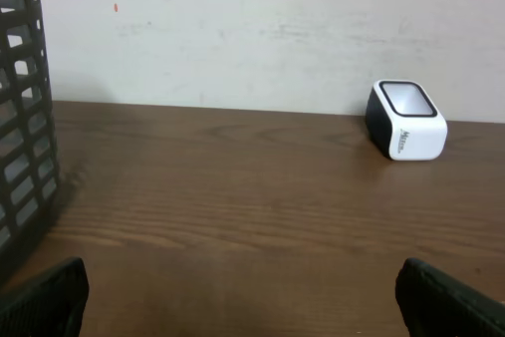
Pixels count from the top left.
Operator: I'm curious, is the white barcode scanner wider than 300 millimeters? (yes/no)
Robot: no
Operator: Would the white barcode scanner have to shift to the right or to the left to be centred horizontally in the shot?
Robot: left
